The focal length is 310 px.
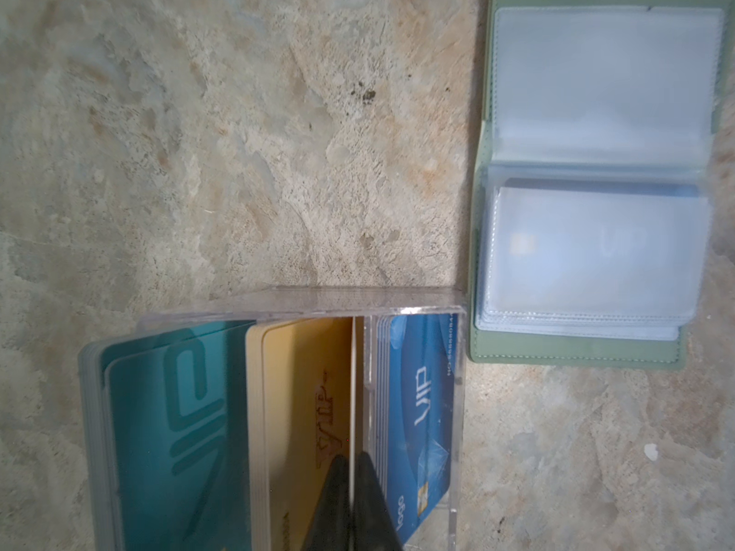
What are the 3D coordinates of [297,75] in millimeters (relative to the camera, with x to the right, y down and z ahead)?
(-32, -84, 143)

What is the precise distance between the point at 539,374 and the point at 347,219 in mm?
120

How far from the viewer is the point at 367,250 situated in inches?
5.87

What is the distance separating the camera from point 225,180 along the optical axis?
14.4 cm

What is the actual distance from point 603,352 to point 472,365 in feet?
0.198

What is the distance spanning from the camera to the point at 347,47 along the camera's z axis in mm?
144

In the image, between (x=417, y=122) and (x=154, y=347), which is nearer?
(x=154, y=347)

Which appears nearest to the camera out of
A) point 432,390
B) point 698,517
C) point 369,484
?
point 369,484

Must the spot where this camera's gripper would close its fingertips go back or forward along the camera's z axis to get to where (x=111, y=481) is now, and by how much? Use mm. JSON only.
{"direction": "back", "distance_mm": 21}

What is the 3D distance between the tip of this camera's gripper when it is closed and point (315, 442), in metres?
0.013

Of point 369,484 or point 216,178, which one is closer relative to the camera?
point 369,484

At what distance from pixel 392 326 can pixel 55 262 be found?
166 millimetres

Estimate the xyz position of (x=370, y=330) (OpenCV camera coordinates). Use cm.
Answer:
(0.1, 1.7, 10.0)

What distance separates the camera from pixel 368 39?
144mm

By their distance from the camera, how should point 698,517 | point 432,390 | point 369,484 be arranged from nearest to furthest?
point 369,484 < point 432,390 < point 698,517

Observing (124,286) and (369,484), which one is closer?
(369,484)

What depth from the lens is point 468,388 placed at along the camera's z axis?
0.510ft

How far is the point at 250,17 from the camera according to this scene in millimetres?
141

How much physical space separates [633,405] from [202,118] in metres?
0.247

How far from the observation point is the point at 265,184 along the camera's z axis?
0.145 meters

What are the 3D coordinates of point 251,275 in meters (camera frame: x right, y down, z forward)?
(-0.057, 0.000, 0.147)

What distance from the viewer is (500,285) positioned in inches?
5.53

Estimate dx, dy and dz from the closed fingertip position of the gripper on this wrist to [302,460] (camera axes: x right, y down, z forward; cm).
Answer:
(-1.4, -0.2, 0.2)

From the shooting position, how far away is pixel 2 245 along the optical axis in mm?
139

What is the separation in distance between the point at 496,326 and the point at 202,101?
0.166 meters

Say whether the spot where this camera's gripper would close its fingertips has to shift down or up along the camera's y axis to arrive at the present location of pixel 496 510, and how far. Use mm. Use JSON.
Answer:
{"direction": "down", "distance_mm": 60}

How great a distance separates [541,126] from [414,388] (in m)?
0.118
